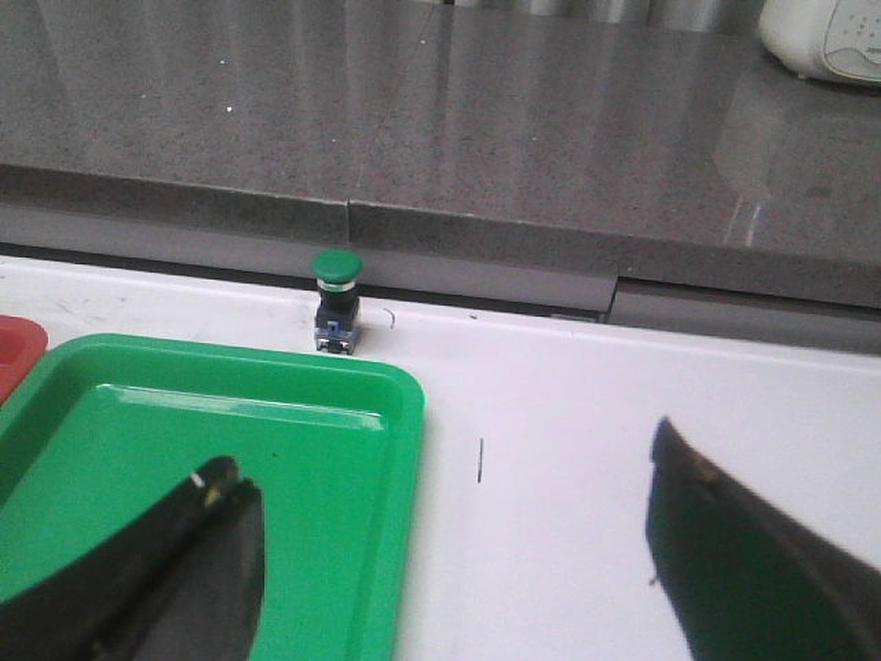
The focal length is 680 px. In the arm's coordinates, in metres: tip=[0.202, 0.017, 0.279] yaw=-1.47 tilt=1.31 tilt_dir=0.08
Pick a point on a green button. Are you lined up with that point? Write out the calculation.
Green button: pixel (337, 267)
Spot straight below the gripper: below the image
Offset right in the image: about -0.069 m
Offset up in the image: about 0.349 m
Image right, in the arm's axes = (cos(yaw), sin(yaw)) = (cos(-1.47), sin(-1.47)) = (0.101, -0.995)
Image up, in the arm's axes = (-sin(yaw), cos(yaw)) = (0.995, 0.101)
Move = offset right * image right + offset up * image up = -0.069 * (0.101, -0.995) + 0.349 * (0.995, 0.101) = (0.340, 0.104) m
Goal = tip + move = (0.202, 0.017) + (0.340, 0.104) = (0.542, 0.121) m
Distance to move = sqrt(0.340^2 + 0.104^2) = 0.356 m
Lined up (within 0.02 m)? 0.356 >= 0.02, so no
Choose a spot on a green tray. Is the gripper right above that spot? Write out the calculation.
Green tray: pixel (117, 413)
Spot straight below the gripper: below the image
Offset right in the image: about -0.213 m
Offset up in the image: about 0.263 m
Image right, in the arm's axes = (cos(yaw), sin(yaw)) = (cos(-1.47), sin(-1.47)) = (0.101, -0.995)
Image up, in the arm's axes = (-sin(yaw), cos(yaw)) = (0.995, 0.101)
Move = offset right * image right + offset up * image up = -0.213 * (0.101, -0.995) + 0.263 * (0.995, 0.101) = (0.240, 0.238) m
Goal = tip + move = (0.202, 0.017) + (0.240, 0.238) = (0.442, 0.255) m
Distance to move = sqrt(0.240^2 + 0.238^2) = 0.338 m
Lined up (within 0.02 m)? 0.338 >= 0.02, so no
